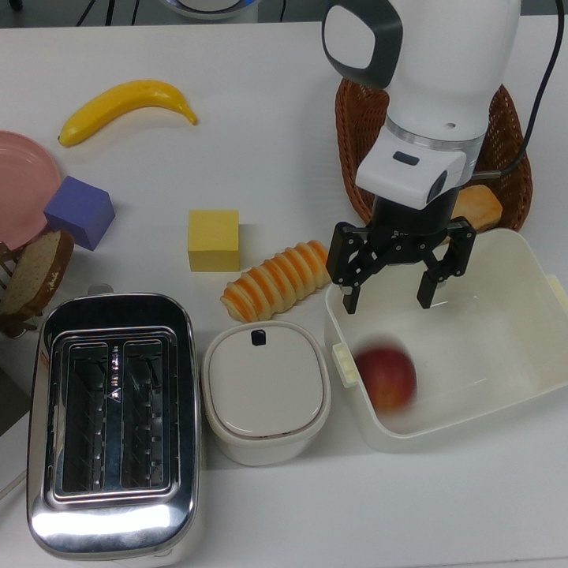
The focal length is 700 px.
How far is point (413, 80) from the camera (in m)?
0.570
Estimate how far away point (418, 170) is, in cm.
58.0
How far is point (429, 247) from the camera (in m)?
0.692
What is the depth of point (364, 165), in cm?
59.0
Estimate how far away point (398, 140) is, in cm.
60.1
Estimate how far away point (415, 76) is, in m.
0.567
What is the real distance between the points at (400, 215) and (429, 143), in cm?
8.1
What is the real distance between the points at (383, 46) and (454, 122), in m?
0.086
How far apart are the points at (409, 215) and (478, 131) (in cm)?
9.6
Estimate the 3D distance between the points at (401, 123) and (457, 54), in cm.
8.0
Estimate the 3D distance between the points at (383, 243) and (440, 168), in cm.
12.2
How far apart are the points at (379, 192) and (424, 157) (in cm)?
4.8
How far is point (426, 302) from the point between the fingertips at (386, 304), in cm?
4.2
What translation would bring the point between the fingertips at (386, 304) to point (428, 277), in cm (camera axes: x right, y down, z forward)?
4.2, -2.9, -1.4
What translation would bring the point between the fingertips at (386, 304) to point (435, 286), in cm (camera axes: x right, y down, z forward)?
4.8, -1.9, -1.7
